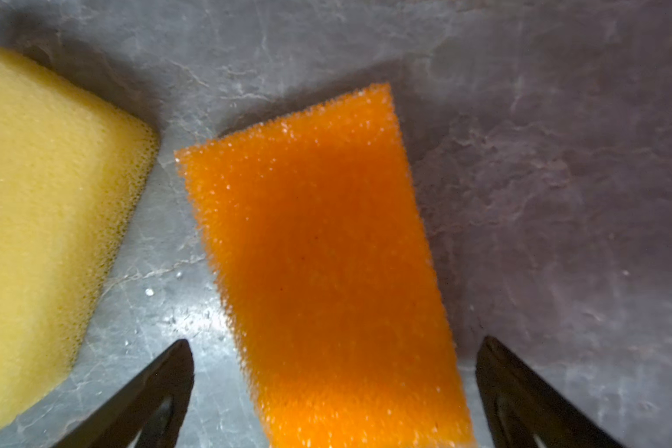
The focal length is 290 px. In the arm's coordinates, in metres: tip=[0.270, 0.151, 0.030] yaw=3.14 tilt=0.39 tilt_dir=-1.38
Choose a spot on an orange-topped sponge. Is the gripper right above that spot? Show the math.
Orange-topped sponge: pixel (320, 261)
Where the gripper would land: (333, 350)
Error right in the image ~ -0.004 m
Error up in the image ~ 0.029 m
Image right, in the arm's axes = (cos(yaw), sin(yaw)) = (cos(3.14), sin(3.14)) = (-1.000, 0.002)
Image up, in the arm's axes = (-sin(yaw), cos(yaw)) = (-0.002, -1.000)
Move = error right * image right + error up * image up = -0.004 * (-1.000, 0.002) + 0.029 * (-0.002, -1.000) = (0.004, -0.029) m
New position = tip + move = (0.270, 0.151) + (0.004, -0.029) = (0.274, 0.122) m
Distance to move = sqrt(0.004**2 + (-0.029)**2) = 0.029 m
Lined up (within 0.02 m)? 0.029 >= 0.02, so no
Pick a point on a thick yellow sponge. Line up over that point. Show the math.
Thick yellow sponge: pixel (18, 218)
Where the gripper would land: (333, 350)
Error right in the image ~ -0.096 m
Error up in the image ~ 0.043 m
Image right, in the arm's axes = (cos(yaw), sin(yaw)) = (cos(3.14), sin(3.14)) = (-1.000, 0.002)
Image up, in the arm's axes = (-sin(yaw), cos(yaw)) = (-0.002, -1.000)
Move = error right * image right + error up * image up = -0.096 * (-1.000, 0.002) + 0.043 * (-0.002, -1.000) = (0.096, -0.043) m
New position = tip + move = (0.270, 0.151) + (0.096, -0.043) = (0.366, 0.108) m
Distance to move = sqrt(0.096**2 + (-0.043)**2) = 0.105 m
Lined up before the move (within 0.02 m)? 0.105 >= 0.02, so no
